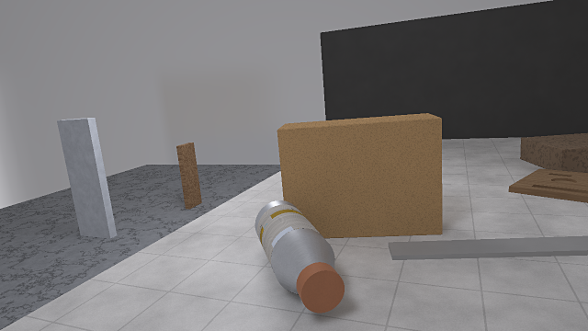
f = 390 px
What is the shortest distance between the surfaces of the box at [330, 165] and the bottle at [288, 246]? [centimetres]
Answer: About 0.7 cm.
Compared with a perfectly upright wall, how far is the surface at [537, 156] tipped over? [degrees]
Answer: About 0°.
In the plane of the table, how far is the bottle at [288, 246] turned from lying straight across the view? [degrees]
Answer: About 76°.
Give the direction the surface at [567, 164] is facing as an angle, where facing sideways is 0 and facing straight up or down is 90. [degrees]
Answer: About 0°.
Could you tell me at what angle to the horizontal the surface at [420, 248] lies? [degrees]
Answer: About 0°.
